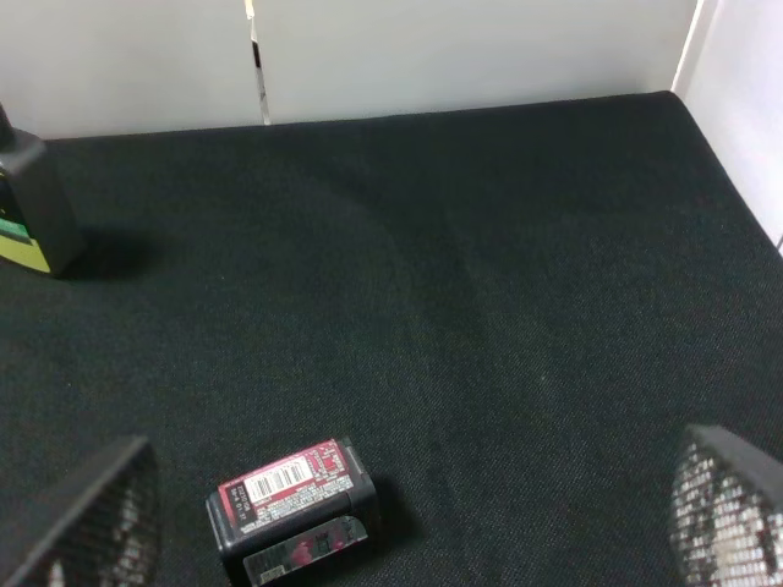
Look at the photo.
Q1. If the gripper moves 0.39m in the direction it points, is it still short of the box at 293,509, or not?
A1. No

Q2. Check: the box at 293,509 lies to the left of the end effector?
A2. Yes

Q3. quick one: wrist camera frame, up or down for the fingers to point at the box at 293,509
A3. Down

